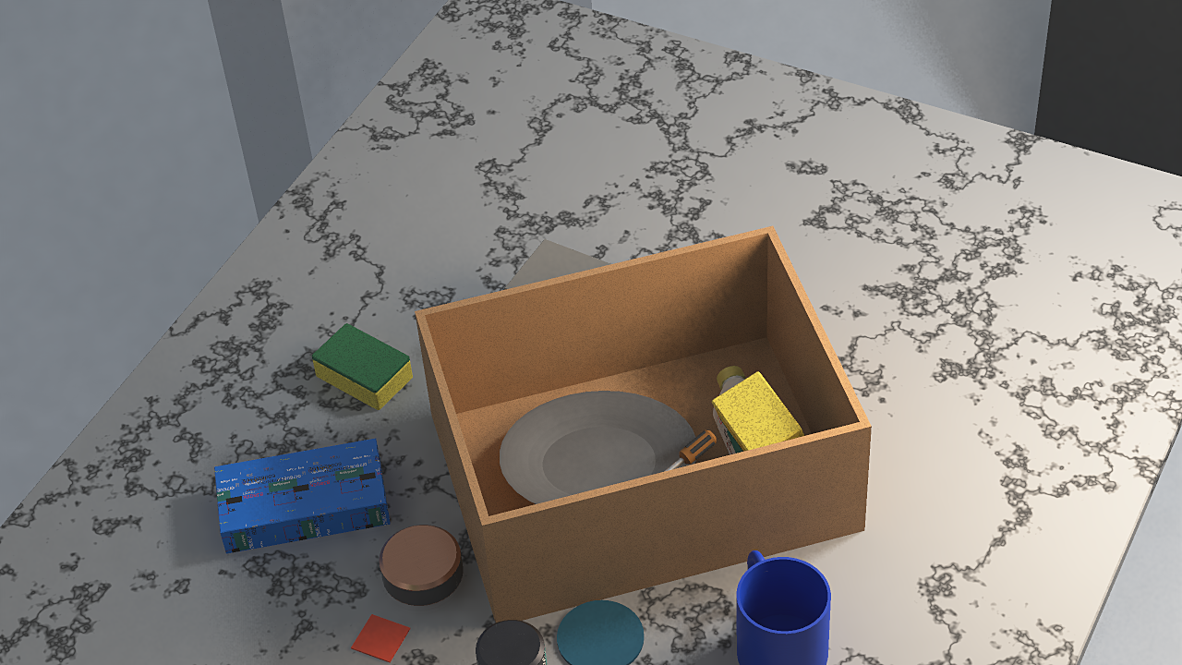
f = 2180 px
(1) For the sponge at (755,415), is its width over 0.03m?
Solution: Yes
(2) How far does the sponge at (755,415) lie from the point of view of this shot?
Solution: Roughly 2.26m
